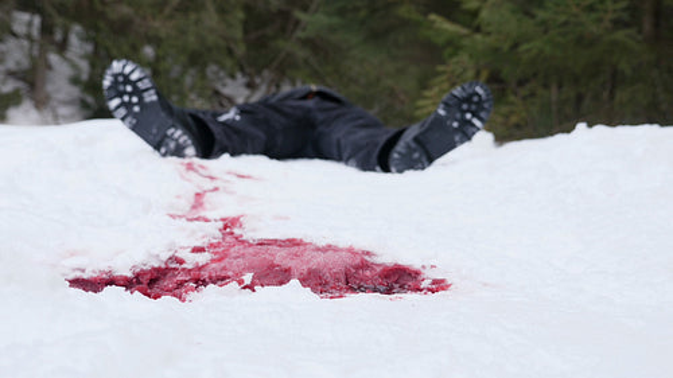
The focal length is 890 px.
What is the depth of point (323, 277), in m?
1.410
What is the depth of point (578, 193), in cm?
169.6
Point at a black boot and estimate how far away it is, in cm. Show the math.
Position in the image: (152, 113)
Endpoints: (105, 71), (206, 156)
Apparent span = √((206 − 105)² + (156 − 71)²) = 132 px
Physical span ≈ 30.0 cm
Depth = focal length × physical span / apparent span = 890 × 30.0 / 132 = 202.3 cm
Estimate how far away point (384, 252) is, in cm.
150.1
